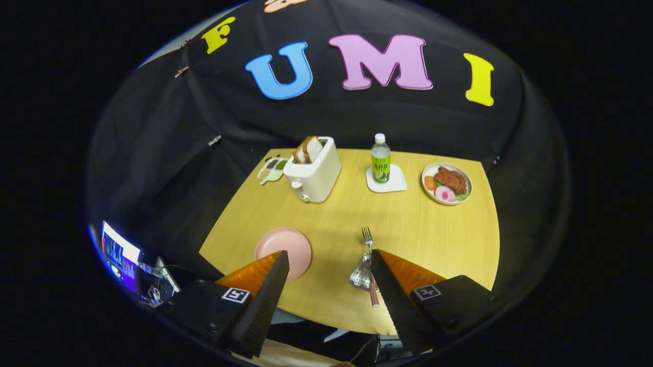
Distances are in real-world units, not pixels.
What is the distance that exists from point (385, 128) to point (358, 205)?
413 mm

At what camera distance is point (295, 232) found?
1.725ft

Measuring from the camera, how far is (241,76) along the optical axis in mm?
563

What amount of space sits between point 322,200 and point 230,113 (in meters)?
0.886

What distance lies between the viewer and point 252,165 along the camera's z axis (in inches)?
45.38

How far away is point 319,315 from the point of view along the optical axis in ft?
1.066

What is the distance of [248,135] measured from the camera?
962mm

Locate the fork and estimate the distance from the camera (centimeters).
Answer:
(367, 238), 45.3 centimeters

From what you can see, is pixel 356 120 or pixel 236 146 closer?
pixel 356 120

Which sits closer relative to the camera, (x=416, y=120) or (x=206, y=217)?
(x=416, y=120)

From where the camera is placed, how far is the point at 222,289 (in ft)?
0.207

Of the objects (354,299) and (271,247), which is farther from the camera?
(271,247)

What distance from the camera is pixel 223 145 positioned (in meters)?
0.998

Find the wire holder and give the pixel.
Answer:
[361,274]

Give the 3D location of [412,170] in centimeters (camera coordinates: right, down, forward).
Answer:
(33.7, -9.3, 62.5)

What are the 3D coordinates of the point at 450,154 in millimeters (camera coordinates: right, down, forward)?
(580, -201, 641)

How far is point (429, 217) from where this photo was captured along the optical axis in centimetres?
46.1

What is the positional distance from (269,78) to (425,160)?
0.836 m

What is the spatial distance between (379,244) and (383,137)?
0.363 meters

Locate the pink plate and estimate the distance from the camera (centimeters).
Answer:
[291, 244], 50.2 centimeters
